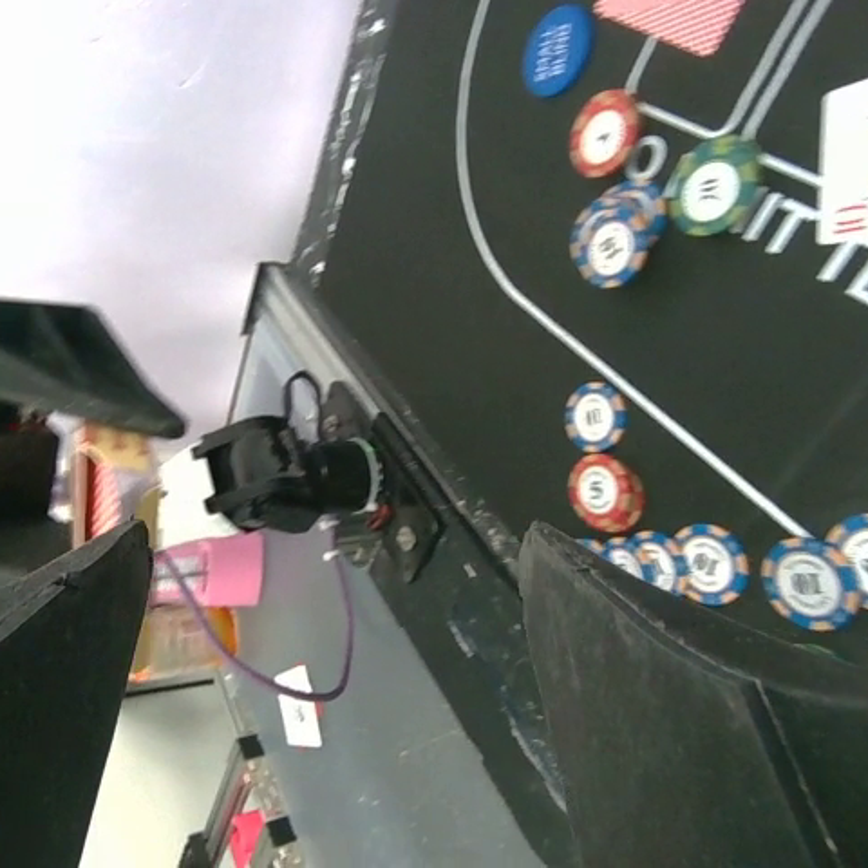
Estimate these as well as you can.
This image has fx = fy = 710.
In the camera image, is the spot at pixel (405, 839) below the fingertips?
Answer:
yes
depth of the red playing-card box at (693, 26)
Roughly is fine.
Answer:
approx. 345 mm
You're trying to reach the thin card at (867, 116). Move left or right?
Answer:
right
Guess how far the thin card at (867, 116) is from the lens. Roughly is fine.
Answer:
approx. 282 mm
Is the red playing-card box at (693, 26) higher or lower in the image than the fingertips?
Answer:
higher
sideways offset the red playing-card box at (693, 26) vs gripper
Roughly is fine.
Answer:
175 mm to the right
